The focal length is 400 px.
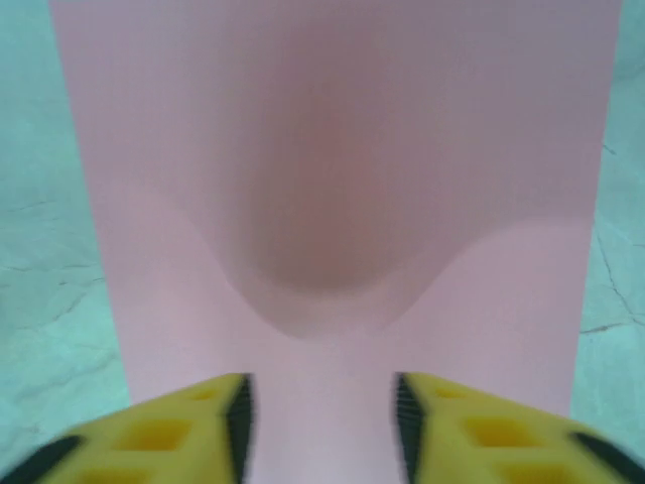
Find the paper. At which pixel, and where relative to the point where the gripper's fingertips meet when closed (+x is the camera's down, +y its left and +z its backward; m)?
(333, 132), offset (-0.069, -0.003, -0.028)

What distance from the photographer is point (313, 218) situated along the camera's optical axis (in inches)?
5.21

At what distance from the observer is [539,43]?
0.347 ft

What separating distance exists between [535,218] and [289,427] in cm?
12.6

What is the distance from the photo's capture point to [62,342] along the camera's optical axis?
16.6 cm

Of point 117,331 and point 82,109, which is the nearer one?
point 82,109

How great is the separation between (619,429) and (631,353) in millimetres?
34

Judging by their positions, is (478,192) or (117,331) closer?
(478,192)

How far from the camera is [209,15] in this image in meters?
0.11

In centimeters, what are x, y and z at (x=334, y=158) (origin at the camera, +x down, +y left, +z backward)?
(-2.6, -0.5, -12.4)

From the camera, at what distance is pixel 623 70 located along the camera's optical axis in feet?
0.35

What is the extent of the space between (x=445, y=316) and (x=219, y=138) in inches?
3.85

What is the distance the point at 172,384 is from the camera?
0.549ft

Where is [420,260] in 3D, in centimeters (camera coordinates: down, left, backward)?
(0.6, -3.5, -13.3)

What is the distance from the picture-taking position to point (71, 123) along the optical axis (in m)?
0.13

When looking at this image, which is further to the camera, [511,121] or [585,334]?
[585,334]

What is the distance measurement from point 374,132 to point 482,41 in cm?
3.7

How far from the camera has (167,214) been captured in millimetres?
138
